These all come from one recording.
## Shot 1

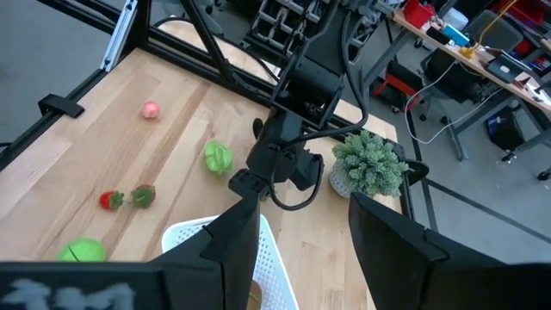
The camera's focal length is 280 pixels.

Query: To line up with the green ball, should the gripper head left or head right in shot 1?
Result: left
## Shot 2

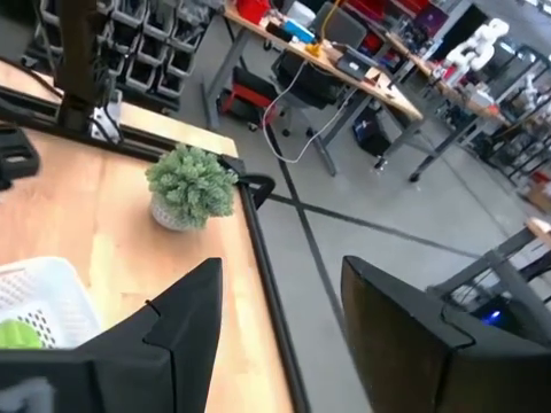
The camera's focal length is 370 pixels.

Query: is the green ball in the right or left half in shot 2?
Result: left
